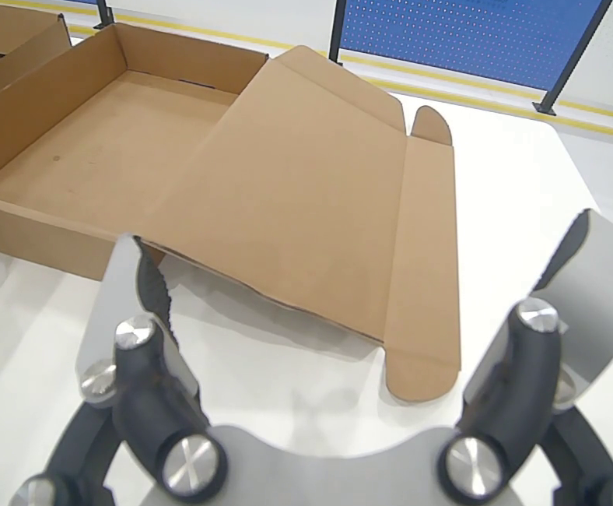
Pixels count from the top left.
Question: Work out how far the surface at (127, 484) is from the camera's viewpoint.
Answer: about 235 millimeters

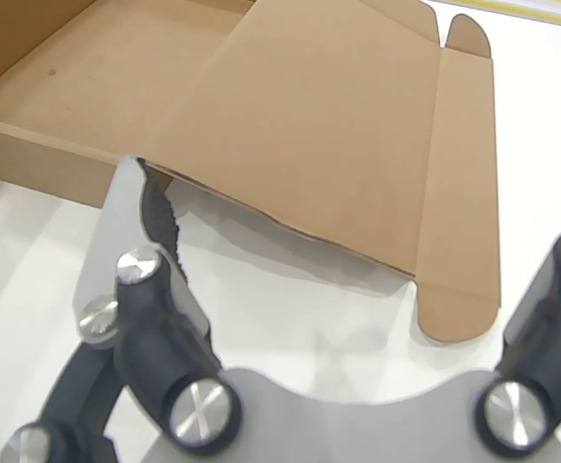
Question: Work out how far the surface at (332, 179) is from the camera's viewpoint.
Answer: about 303 millimeters

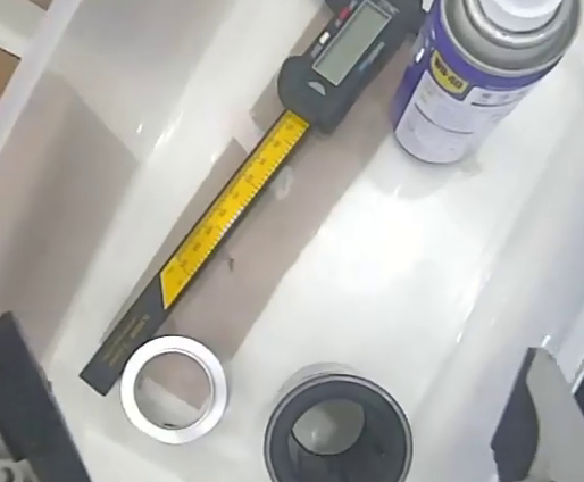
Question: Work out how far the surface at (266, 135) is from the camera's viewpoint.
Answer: about 262 millimeters

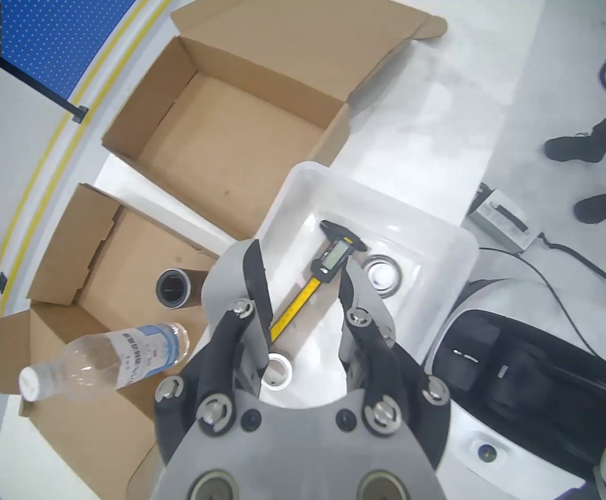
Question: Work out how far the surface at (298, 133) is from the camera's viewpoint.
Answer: about 346 millimeters

